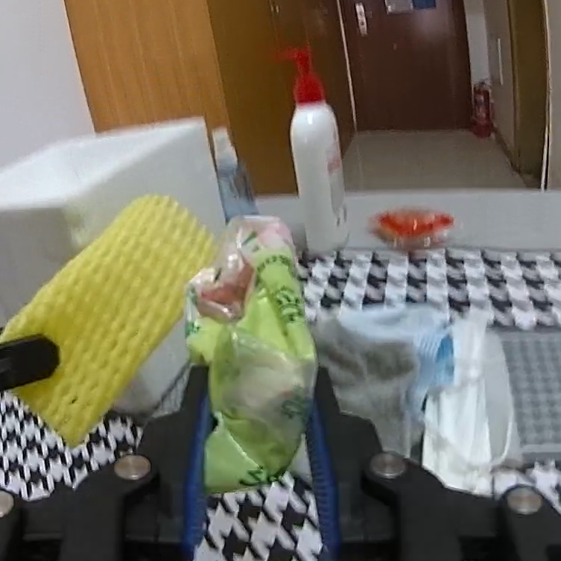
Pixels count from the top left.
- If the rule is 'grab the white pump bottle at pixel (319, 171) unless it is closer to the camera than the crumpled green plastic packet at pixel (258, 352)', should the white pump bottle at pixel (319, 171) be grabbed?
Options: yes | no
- yes
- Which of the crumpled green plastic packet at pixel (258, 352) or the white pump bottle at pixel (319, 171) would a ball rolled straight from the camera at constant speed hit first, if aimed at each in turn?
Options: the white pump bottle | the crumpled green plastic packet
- the crumpled green plastic packet
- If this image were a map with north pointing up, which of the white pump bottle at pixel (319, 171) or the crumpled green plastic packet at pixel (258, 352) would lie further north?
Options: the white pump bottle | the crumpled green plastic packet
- the white pump bottle
